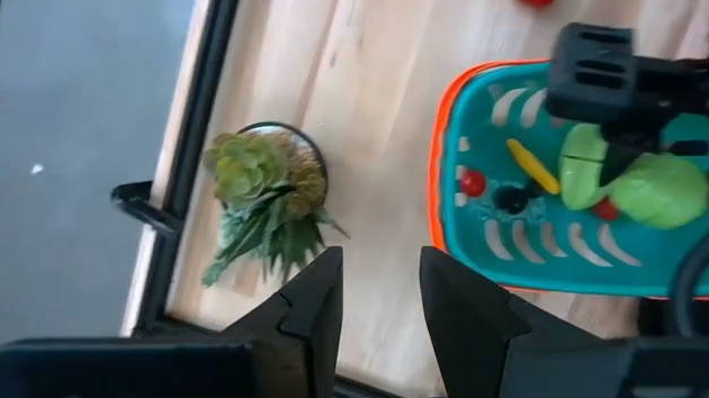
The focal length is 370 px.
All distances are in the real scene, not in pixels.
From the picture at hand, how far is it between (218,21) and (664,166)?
378 millimetres

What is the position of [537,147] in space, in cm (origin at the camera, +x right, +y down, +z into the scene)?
(17.4, -4.9, 34.6)

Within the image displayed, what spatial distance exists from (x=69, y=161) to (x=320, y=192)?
1.45 m

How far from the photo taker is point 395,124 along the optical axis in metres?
0.36

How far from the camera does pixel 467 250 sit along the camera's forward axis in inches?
11.47

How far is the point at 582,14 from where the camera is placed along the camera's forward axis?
1.089 ft

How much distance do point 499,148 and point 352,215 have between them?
0.16 m

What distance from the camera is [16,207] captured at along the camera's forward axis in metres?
1.37

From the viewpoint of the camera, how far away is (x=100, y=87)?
1.27 metres

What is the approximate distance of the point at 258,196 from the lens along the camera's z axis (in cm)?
30.0

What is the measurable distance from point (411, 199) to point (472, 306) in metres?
0.30

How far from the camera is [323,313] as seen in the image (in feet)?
0.23

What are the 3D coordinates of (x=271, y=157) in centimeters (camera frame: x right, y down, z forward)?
(-6.8, -3.4, 30.2)

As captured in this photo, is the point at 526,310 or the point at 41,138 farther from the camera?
the point at 41,138

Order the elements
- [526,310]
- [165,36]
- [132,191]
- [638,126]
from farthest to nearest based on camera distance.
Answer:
1. [165,36]
2. [132,191]
3. [638,126]
4. [526,310]

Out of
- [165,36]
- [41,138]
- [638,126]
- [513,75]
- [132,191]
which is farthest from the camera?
[41,138]

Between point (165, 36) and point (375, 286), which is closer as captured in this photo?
point (375, 286)

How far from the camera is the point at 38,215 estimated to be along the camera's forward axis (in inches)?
53.58

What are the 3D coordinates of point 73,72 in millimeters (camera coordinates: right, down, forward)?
(-993, -448, 1279)

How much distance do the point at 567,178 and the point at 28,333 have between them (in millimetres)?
1928

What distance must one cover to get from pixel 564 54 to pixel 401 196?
207 millimetres

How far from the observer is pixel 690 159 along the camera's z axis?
30.8cm

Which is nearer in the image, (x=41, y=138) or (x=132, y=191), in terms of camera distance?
(x=132, y=191)
